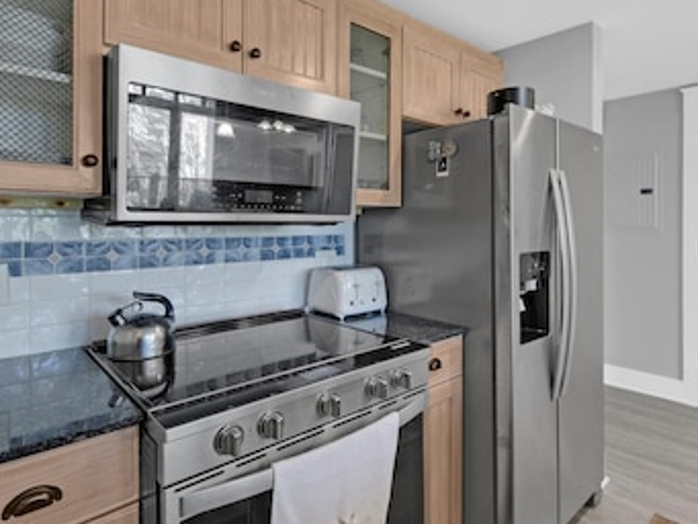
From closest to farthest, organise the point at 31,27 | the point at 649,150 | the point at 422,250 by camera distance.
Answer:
the point at 31,27
the point at 422,250
the point at 649,150

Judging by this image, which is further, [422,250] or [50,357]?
[422,250]

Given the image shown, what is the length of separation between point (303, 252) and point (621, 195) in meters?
3.09

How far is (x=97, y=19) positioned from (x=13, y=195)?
0.53 meters

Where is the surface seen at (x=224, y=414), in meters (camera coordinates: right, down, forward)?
(-0.28, 0.35, 1.10)

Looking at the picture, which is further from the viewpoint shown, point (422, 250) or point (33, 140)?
point (422, 250)

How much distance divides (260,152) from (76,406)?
95 cm

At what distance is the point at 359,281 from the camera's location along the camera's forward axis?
2.15 m

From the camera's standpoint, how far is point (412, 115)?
89.8 inches

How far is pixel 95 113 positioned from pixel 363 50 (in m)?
1.17

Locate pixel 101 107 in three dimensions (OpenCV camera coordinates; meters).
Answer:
(-0.69, -0.42, 1.42)

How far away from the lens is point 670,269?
12.3ft

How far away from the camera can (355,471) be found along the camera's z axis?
52.4 inches

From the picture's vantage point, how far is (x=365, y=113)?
2.16m

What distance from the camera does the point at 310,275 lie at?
229 cm

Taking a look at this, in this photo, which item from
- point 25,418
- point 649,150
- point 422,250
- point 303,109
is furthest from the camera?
point 649,150

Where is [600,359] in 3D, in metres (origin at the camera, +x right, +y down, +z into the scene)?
(1.25, 0.49, 2.34)

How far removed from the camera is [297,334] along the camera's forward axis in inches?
71.7

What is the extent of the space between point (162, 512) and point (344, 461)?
48cm

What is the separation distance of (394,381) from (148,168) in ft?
3.16

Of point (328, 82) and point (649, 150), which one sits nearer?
point (328, 82)

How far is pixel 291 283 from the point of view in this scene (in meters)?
2.24

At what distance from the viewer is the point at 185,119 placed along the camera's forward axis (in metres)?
1.49
